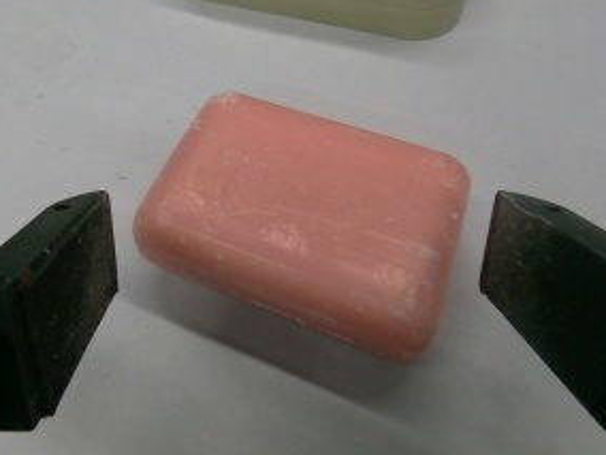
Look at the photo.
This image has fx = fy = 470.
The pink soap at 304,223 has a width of 2.9 in.
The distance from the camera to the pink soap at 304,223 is 4.4 in.
